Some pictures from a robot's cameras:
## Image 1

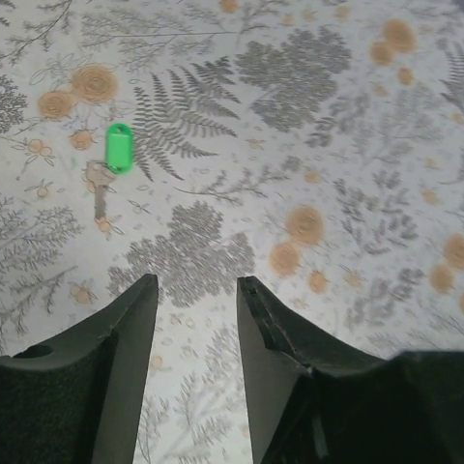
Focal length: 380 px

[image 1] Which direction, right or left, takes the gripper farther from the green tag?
right
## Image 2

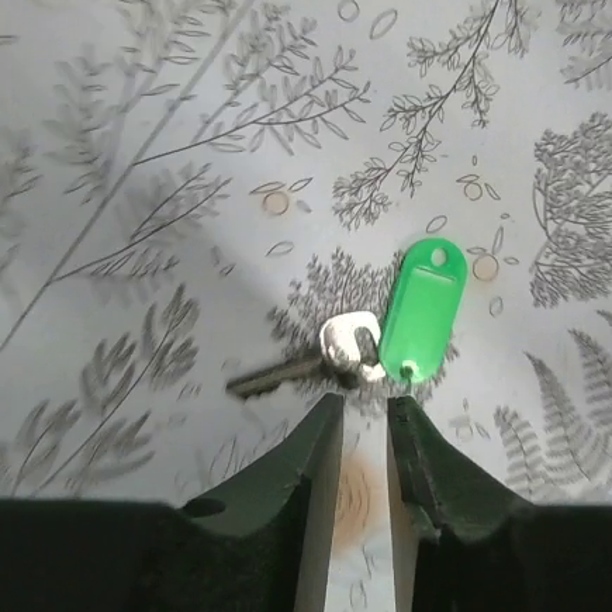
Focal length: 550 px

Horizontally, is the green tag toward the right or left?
right
